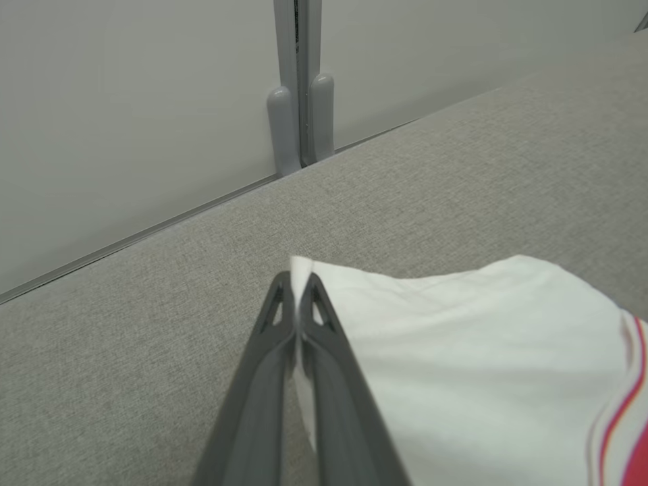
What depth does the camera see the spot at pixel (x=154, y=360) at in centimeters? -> 15.4 centimeters
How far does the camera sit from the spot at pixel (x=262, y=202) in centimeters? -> 22.5 centimeters
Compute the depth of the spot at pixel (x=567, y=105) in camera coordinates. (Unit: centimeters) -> 29.5 centimeters
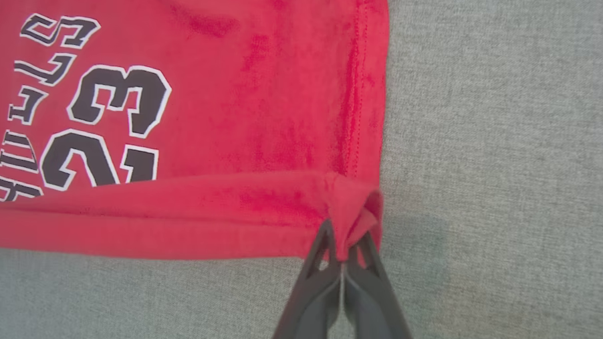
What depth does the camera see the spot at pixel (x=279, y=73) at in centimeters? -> 18.3 centimeters
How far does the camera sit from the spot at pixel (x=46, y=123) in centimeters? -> 23.7 centimeters
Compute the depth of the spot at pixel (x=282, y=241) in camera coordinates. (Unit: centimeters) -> 15.1 centimeters
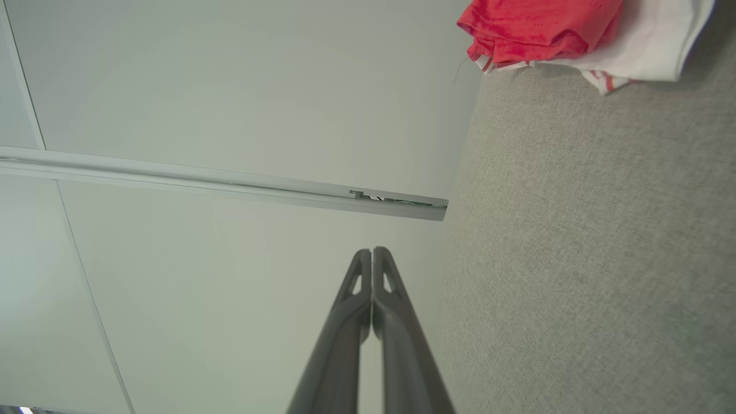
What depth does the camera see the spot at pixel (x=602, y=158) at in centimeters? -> 15.5 centimeters
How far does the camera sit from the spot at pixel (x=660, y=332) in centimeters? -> 11.6 centimeters
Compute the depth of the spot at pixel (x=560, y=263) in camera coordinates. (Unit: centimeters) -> 17.3 centimeters
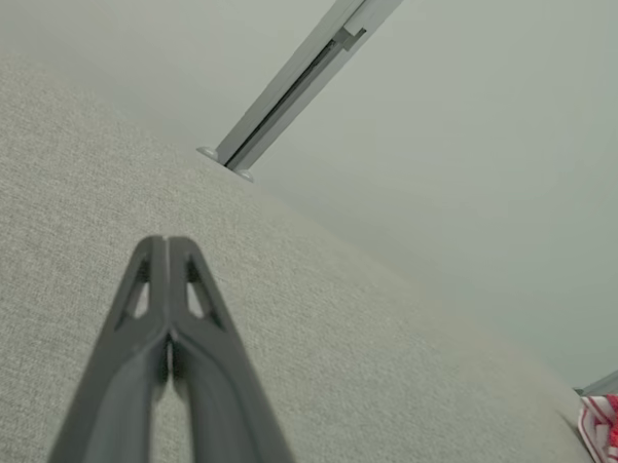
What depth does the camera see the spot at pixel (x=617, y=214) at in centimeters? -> 98.6 centimeters
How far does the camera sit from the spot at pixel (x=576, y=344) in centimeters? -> 119.1 centimeters
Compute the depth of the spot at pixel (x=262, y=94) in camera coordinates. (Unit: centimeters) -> 73.4 centimeters
